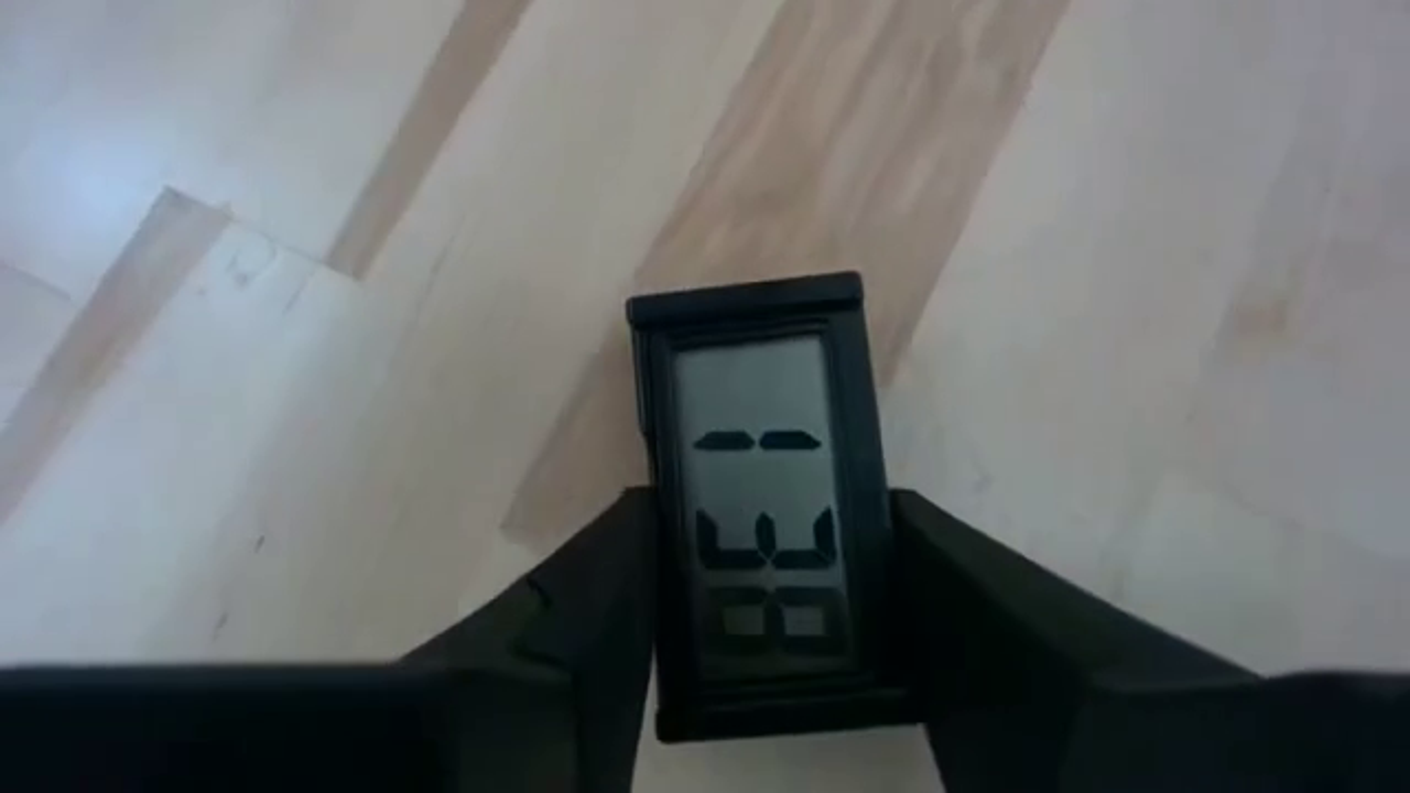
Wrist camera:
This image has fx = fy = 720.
Operator: how big is the black digital gadget at x=756, y=395 lengthwise
[inches] Round it.
Robot: about 2 inches
